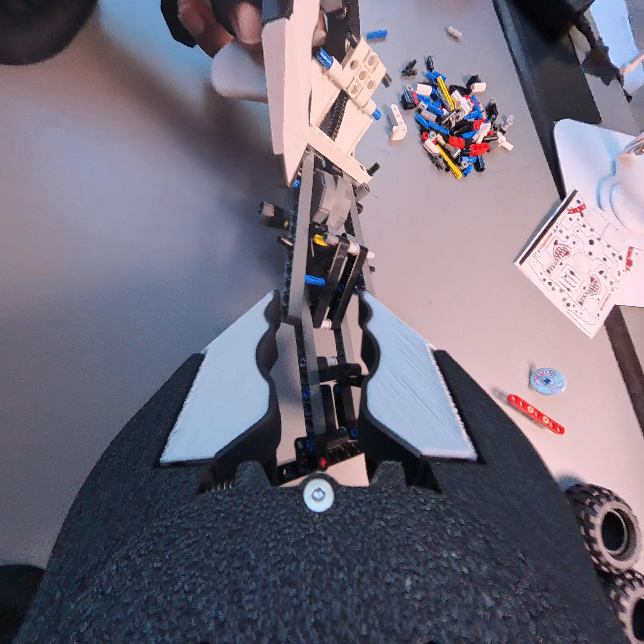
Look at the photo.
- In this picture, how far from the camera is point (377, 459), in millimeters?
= 75
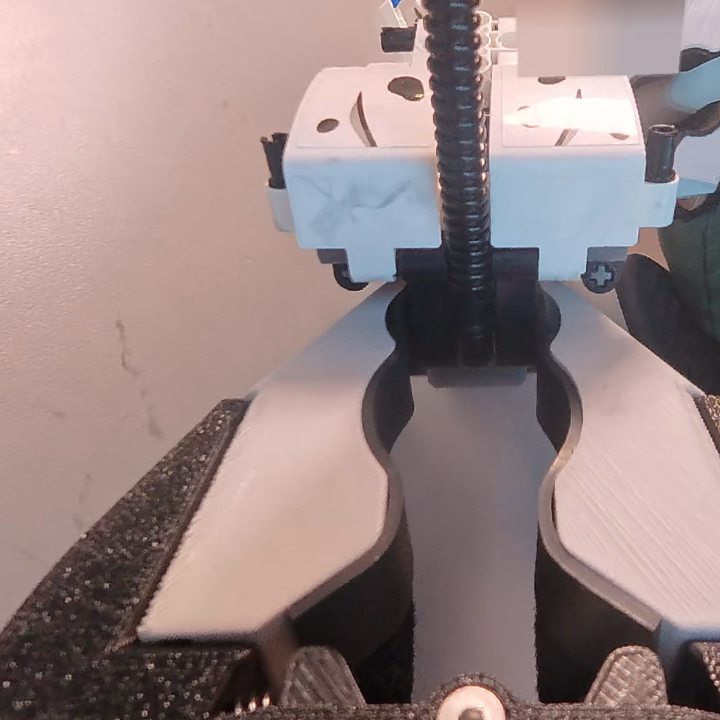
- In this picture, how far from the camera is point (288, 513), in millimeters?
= 81
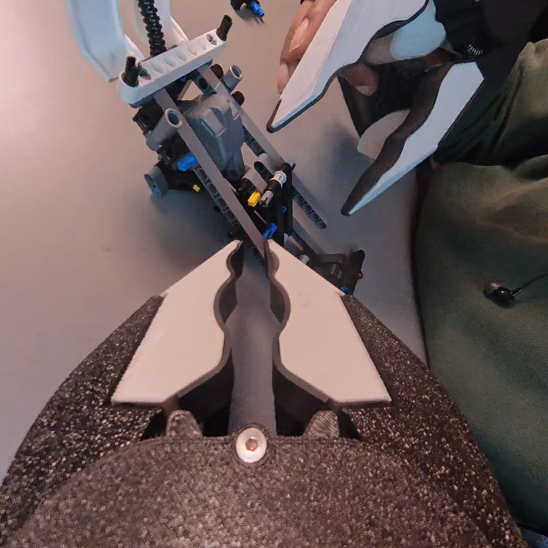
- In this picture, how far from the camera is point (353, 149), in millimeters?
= 295
